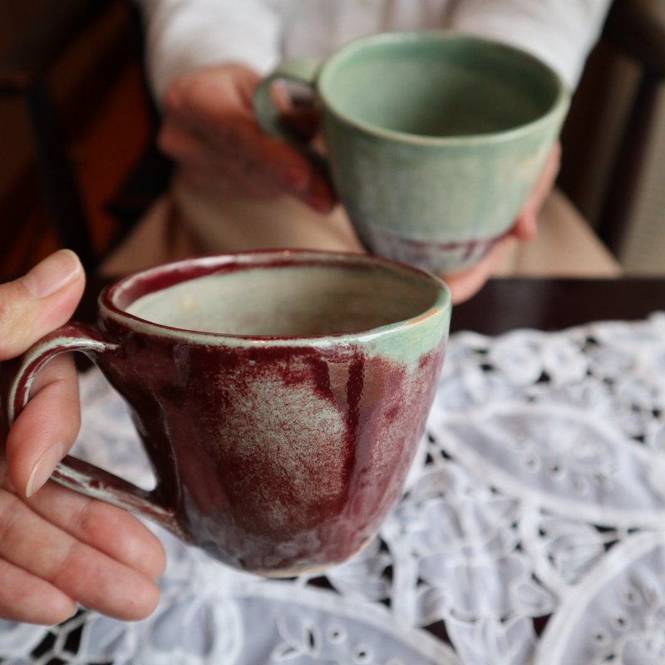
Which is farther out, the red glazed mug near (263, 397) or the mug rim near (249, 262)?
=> mug rim
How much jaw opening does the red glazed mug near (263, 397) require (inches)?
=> 3.3
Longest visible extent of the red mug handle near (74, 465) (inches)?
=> 2.6
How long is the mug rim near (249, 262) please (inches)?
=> 3.8
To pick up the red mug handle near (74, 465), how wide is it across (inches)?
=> 1.4
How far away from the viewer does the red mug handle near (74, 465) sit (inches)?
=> 11.8
